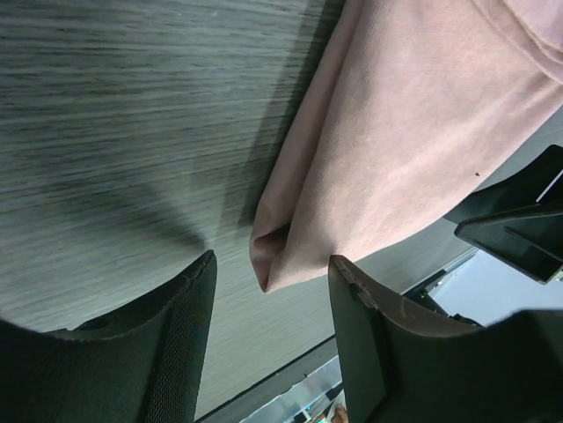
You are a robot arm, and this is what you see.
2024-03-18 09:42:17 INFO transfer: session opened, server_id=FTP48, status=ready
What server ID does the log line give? FTP48
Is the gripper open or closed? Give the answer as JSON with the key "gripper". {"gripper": "open"}
Based on this photo, what's the distance between the salmon-pink t-shirt seen at [396, 132] and the surface at [160, 330] in centimeters? Approx. 10.6 cm
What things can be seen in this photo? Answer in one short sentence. A folded pink cloth on a grey wood-grain surface, two black gripper fingers, a black angular object at the right, and some blurry clutter in the background.
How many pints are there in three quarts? 6 pints
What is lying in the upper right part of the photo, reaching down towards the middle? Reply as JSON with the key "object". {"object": "folded pink cloth"}
